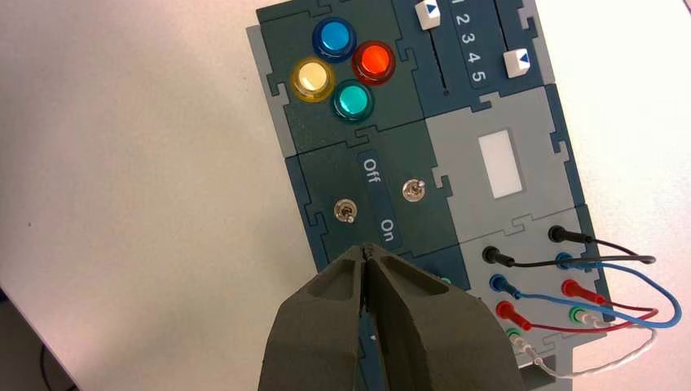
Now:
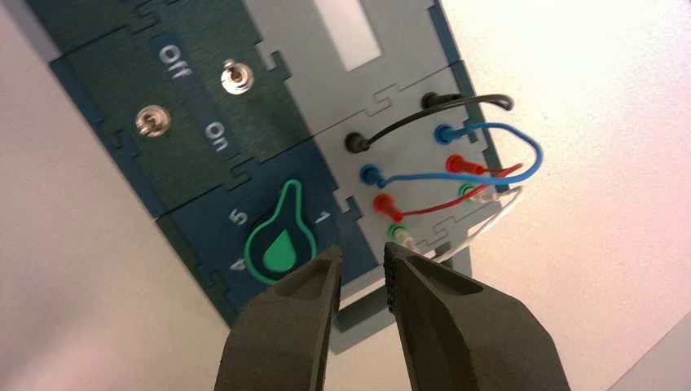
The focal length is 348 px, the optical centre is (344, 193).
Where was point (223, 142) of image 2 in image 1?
[391, 235]
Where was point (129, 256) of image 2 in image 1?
[259, 303]
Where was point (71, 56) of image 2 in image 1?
[301, 156]
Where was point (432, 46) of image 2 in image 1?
[563, 190]
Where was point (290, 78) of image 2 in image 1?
[451, 196]
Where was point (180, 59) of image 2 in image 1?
[375, 169]
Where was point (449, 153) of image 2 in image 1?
[566, 277]
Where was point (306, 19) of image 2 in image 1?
[472, 156]
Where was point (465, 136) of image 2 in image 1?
[582, 266]
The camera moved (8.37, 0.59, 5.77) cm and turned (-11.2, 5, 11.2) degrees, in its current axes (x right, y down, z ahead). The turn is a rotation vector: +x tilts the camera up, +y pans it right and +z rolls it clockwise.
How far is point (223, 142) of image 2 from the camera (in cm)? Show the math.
Same point in image 1: (391, 235)
Lens distortion: small
Corrected for the turn = (391, 235) rotated by (11.2, -5, -11.2) degrees = (361, 160)
Shift in x = 361 - 223 = 138 px
Pixels from centre = 361 - 344 = 17 px
Depth = (focal length · move right - pixels from centre · move ahead) / shift = (348 · 8.37 - 17 · 5.77) / 138 = (2912.76 - 98.09) / 138 = 2814.67 / 138 = 20.4 cm
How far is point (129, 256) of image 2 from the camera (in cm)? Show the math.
Same point in image 1: (259, 303)
Lens distortion: small
Corrected for the turn = (259, 303) rotated by (11.2, -5, -11.2) degrees = (247, 250)
Shift in x = 247 - 129 = 118 px
Pixels from centre = 247 - 344 = -97 px
Depth = (focal length · move right - pixels from centre · move ahead) / shift = (348 · 8.37 - (-97) · 5.77) / 118 = (2912.76 - (-559.69)) / 118 = 3472.45 / 118 = 29.4 cm
